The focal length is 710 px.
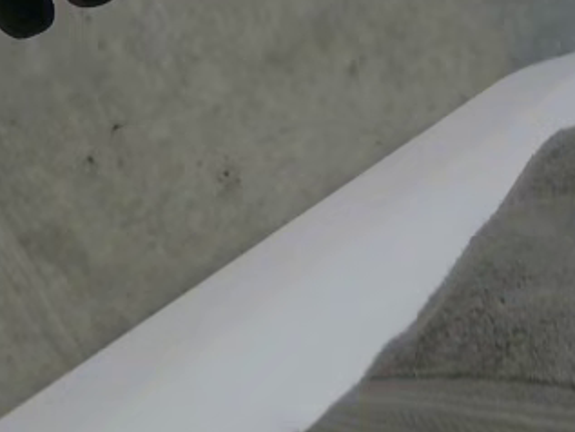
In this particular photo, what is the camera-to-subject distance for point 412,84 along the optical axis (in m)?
0.839

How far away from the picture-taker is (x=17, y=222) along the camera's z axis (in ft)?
2.006

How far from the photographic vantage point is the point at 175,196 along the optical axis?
0.684 metres

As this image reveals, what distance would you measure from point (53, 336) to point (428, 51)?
53.5 centimetres

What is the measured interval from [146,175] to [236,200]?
0.316ft

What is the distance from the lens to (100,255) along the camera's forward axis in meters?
0.646

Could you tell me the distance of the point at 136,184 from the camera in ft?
2.183

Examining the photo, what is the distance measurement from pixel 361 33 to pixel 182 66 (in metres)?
0.226

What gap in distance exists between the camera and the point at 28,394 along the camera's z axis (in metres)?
0.606

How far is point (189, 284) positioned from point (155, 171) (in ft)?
0.367

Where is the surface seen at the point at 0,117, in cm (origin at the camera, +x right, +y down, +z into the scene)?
(-24.4, -8.4, 60.9)

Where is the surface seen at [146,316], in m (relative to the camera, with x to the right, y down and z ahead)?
(-0.130, 0.093, 0.662)

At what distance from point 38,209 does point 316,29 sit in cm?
35.2

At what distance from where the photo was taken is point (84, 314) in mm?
635

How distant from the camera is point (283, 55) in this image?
75.2cm

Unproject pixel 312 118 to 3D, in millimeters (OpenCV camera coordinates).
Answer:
(28, -104, 766)

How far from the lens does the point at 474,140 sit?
0.721 meters

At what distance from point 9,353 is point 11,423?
64mm
